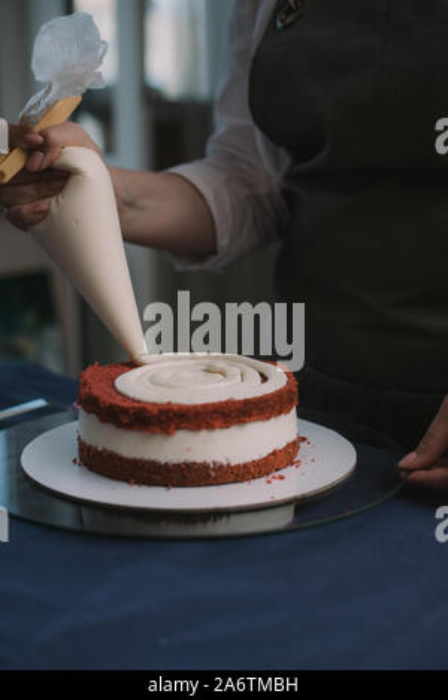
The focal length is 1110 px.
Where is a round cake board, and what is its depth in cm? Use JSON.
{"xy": [230, 497], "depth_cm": 76.5}
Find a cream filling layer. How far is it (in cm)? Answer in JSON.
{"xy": [193, 441], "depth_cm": 81.9}
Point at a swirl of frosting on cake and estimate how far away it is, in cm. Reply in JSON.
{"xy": [199, 378], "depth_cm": 84.6}
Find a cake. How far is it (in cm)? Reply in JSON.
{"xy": [187, 420], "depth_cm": 81.0}
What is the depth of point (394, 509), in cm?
76.5
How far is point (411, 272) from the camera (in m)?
0.964
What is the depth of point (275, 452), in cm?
83.3
